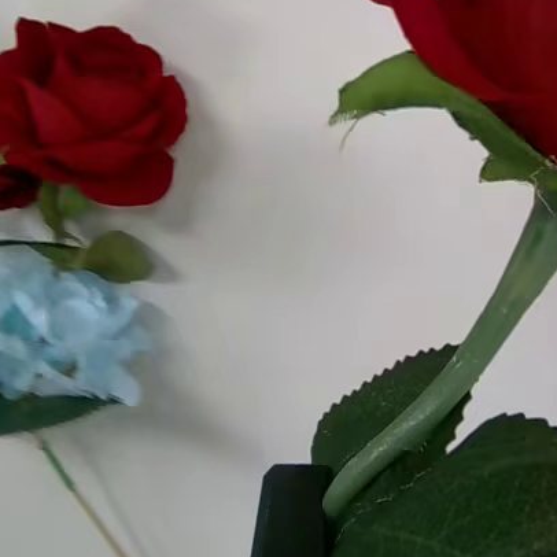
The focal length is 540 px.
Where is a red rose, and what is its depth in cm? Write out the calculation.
Position in the image: (107, 115)
Edges: (83, 193), (97, 27)
Apparent size = sqrt((97 - 83)^2 + (193 - 27)^2) = 167 px
Physical size ≈ 8.4 cm
Depth = focal length * physical size / apparent size = 540 * 8.4 / 167 = 27.2 cm
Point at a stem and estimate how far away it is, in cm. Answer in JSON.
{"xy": [43, 445], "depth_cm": 35.1}
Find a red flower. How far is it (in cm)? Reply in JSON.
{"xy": [19, 195], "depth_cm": 29.9}
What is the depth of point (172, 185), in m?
0.304
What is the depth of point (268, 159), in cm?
28.6
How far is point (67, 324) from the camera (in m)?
0.271
